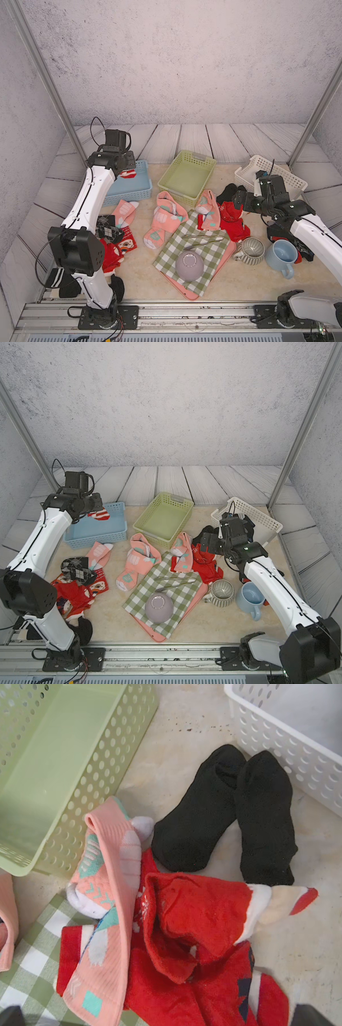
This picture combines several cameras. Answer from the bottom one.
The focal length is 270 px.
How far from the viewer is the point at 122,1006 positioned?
23.7 cm

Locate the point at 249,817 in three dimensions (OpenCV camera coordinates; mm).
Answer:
(78, -35, 280)

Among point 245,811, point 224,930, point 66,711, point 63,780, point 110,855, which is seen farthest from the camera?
point 66,711

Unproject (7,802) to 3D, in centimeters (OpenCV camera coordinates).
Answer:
(-24.8, -7.3, 40.2)

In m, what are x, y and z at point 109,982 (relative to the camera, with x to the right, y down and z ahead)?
(-0.057, 0.109, 0.248)

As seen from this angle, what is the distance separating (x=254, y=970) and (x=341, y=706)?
288mm

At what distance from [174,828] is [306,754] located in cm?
14.6

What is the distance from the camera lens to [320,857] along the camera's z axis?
0.933 feet

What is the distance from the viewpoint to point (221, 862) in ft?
1.012

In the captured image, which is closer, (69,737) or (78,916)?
(78,916)

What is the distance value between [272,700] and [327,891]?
216 millimetres

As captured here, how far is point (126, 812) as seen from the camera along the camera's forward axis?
0.309 m

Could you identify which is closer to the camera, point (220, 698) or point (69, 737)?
point (220, 698)

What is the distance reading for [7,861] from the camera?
0.275 metres

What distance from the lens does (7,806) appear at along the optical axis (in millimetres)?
401

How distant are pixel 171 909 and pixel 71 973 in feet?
0.456

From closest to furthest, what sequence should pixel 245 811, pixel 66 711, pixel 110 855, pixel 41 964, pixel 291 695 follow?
pixel 110 855 → pixel 245 811 → pixel 41 964 → pixel 291 695 → pixel 66 711

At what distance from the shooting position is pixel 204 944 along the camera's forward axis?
24.2cm

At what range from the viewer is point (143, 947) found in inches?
10.85

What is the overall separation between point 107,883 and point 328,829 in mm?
238

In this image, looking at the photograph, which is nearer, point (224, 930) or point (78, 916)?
point (224, 930)

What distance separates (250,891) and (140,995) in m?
0.126

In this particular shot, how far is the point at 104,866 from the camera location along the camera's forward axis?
0.300 m
